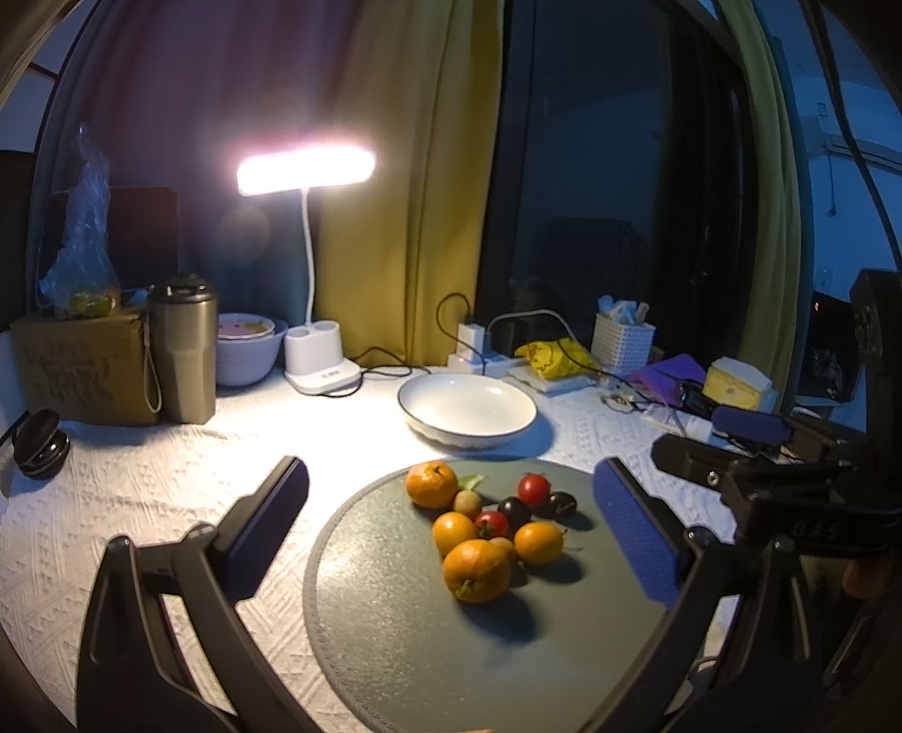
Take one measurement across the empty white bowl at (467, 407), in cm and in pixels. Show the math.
True size ≈ 17.3 cm
Edges: (397, 403), (535, 419)
Size in the image = sqrt((535 - 397)^2 + (419 - 403)^2) = 139 px
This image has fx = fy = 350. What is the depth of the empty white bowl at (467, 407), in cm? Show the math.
Distance from the camera = focal length * true size / size in the image = 350 * 17.3 / 139 = 43.6 cm
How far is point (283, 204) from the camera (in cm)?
41.5
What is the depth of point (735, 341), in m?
0.801
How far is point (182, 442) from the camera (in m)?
0.286
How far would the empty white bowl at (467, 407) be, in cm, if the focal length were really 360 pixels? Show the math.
Distance from the camera = focal length * true size / size in the image = 360 * 17.3 / 139 = 44.8 cm
